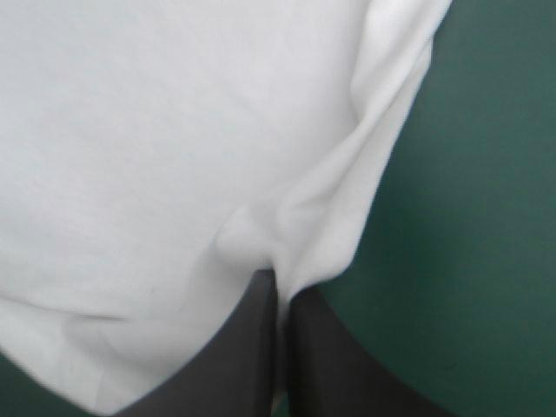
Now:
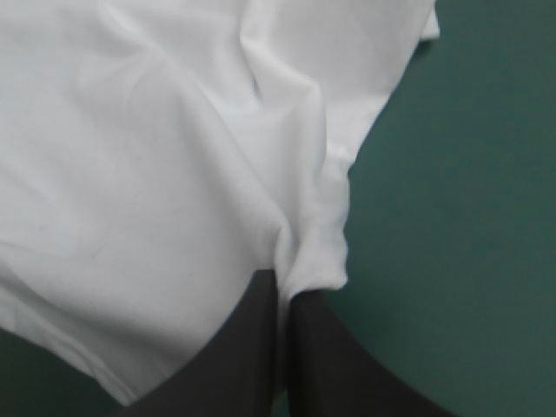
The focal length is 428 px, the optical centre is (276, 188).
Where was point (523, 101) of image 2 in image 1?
out of view
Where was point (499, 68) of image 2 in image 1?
out of view
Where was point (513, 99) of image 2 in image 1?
out of view
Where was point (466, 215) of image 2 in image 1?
out of view
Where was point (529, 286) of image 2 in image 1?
out of view
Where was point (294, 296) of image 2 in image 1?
on the gripper
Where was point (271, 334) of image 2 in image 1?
on the gripper
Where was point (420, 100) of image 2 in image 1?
out of view
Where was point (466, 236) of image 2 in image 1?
out of view
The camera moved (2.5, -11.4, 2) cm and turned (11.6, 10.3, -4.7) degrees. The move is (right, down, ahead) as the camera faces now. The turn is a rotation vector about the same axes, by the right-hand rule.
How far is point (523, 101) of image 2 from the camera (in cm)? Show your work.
Match in image 1: out of view, so can't triangulate
Estimated depth: about 23.3 cm
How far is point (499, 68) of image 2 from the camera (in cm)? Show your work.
Match in image 1: out of view, so can't triangulate
Estimated depth: about 23.7 cm
